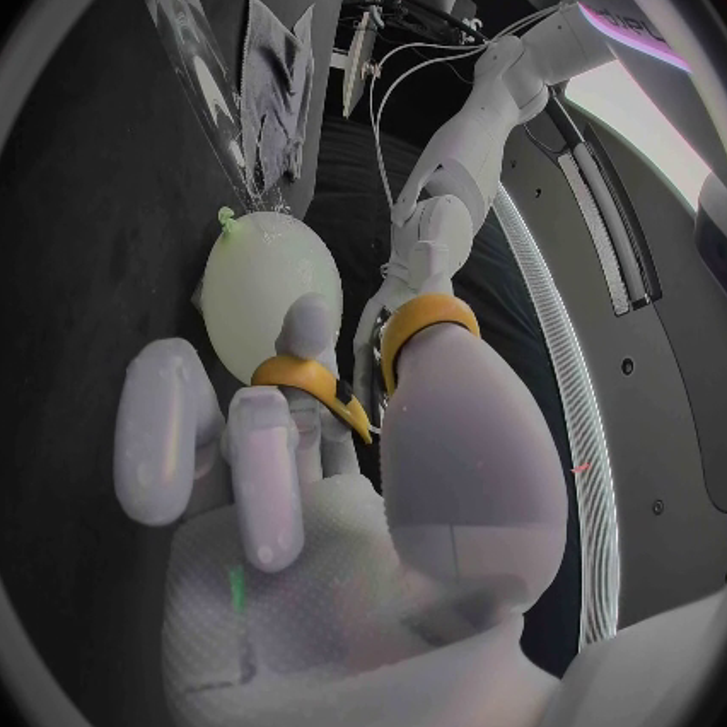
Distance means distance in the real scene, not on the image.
est. distance point <383, 139> to point <507, 340>: 193 cm.
point <548, 347> camera distance: 135 cm.
point <350, 275> compared to point <232, 258>, nearer: Point <232, 258>.
depth of point <383, 139>: 189 cm.
viewer distance to point <376, 267>: 106 cm.
measured depth of point <507, 340>: 123 cm.
